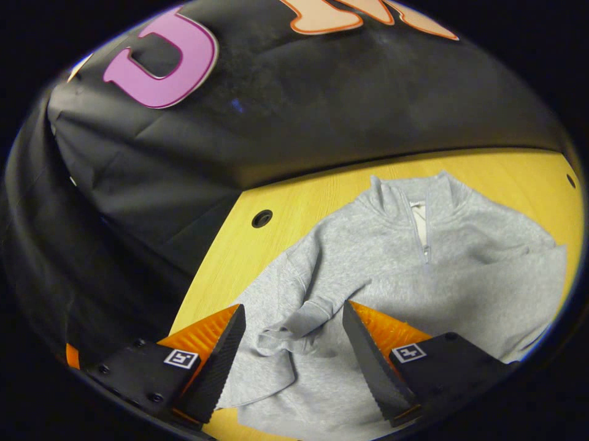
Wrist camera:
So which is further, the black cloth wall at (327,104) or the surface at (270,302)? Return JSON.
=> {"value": "black cloth wall at (327,104)"}
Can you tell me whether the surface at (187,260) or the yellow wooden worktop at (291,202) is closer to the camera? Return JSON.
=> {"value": "yellow wooden worktop at (291,202)"}
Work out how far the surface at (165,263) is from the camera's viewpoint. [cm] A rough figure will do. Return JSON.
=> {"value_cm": 60}
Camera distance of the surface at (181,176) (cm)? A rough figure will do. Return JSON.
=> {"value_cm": 45}
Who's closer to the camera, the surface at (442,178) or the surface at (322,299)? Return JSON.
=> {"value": "surface at (322,299)"}
